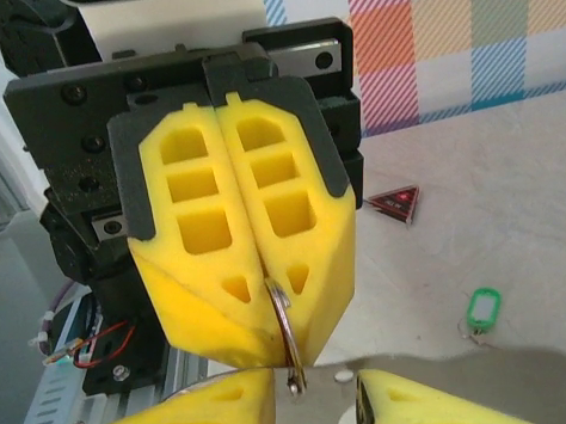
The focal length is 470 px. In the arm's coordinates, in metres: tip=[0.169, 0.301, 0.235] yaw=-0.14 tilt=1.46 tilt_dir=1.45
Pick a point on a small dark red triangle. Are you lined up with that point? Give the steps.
Small dark red triangle: at (398, 203)
Going straight down, the gripper lands at: (316, 393)
Error right in the image ~ 0.061 m
Error up in the image ~ 0.387 m
Image right, in the arm's axes = (cos(yaw), sin(yaw)) = (cos(-0.14), sin(-0.14)) = (0.990, -0.140)
Image up, in the arm's axes = (-sin(yaw), cos(yaw)) = (0.140, 0.990)
Move = error right * image right + error up * image up = 0.061 * (0.990, -0.140) + 0.387 * (0.140, 0.990) = (0.115, 0.375) m
Goal = tip + move = (0.169, 0.301) + (0.115, 0.375) = (0.284, 0.676) m
Length of the move = sqrt(0.115**2 + 0.375**2) = 0.392 m
Lined up (within 0.02 m)? 0.392 >= 0.02, so no
